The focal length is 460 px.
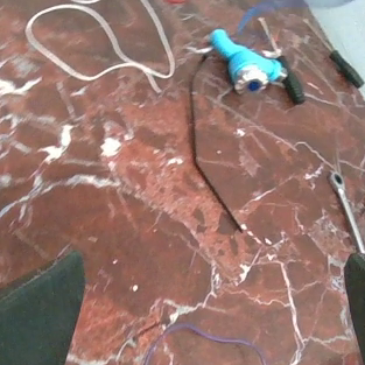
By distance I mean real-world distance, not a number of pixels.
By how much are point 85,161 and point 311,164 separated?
12.00 inches

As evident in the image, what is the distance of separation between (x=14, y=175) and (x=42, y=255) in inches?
2.43

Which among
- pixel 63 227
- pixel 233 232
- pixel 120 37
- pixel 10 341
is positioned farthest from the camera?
pixel 120 37

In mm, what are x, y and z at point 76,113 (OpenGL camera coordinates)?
(-87, 57, -388)

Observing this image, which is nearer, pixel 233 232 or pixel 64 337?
pixel 64 337

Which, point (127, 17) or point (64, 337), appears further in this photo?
point (127, 17)

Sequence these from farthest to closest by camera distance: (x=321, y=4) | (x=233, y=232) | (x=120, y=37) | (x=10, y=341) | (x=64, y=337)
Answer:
1. (x=321, y=4)
2. (x=120, y=37)
3. (x=233, y=232)
4. (x=64, y=337)
5. (x=10, y=341)

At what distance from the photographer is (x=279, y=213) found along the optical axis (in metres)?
0.476

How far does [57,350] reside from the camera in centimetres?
12.4

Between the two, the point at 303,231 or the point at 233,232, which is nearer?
the point at 233,232

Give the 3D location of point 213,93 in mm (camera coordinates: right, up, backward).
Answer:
(36, 98, -510)

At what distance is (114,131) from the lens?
40.2cm

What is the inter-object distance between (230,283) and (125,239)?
0.104 meters

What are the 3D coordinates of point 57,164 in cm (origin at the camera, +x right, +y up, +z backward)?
(-9.4, 1.3, -35.4)

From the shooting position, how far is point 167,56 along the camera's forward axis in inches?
19.42

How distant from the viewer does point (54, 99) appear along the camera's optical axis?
381mm

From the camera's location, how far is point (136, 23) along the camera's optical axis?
0.491 m

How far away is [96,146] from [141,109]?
0.071 m

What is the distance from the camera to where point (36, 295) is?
111 millimetres

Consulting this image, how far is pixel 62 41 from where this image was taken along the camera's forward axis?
418 millimetres

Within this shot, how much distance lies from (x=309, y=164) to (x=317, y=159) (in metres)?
0.022

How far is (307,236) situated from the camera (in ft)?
1.597

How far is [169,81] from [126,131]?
0.096m
